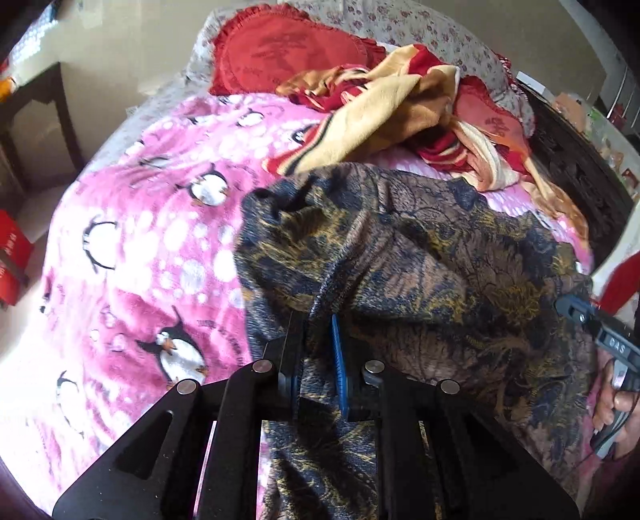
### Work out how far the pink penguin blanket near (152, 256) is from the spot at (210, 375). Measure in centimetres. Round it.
Roughly 9 centimeters.

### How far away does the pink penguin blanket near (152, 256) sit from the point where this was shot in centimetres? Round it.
Roughly 15 centimeters.

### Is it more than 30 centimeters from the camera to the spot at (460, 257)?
No.

